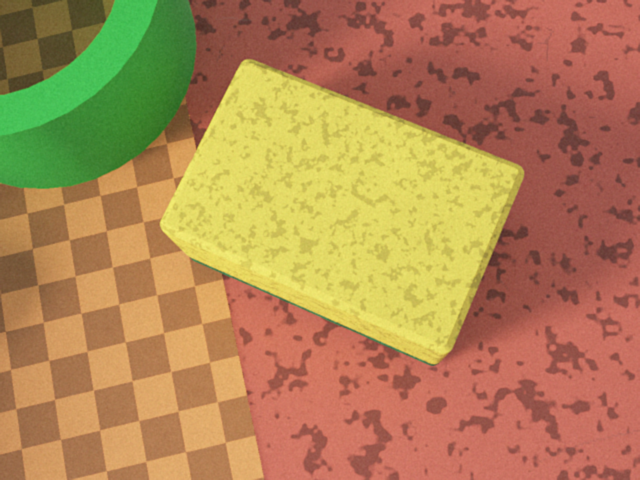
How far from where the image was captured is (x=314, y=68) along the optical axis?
0.911 ft

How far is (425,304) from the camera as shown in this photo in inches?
8.45

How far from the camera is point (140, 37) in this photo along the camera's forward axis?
230mm

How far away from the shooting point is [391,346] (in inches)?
9.77

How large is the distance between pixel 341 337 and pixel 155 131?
0.092 metres

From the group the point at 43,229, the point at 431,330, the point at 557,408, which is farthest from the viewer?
the point at 43,229

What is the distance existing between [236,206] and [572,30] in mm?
135

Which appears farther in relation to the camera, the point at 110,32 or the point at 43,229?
the point at 43,229

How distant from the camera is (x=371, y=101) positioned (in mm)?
274

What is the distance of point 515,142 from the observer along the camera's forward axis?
26.7 cm

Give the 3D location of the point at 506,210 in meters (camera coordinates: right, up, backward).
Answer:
(0.051, 0.008, -0.221)

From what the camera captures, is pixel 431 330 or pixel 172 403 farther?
pixel 172 403

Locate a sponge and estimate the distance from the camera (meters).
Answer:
(343, 210), 0.222 meters

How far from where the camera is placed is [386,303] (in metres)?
0.215

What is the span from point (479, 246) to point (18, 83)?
6.73 inches

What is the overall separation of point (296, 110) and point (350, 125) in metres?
0.016

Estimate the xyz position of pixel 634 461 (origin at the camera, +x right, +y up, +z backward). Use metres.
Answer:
(0.094, -0.066, -0.241)

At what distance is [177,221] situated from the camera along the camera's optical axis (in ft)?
0.736
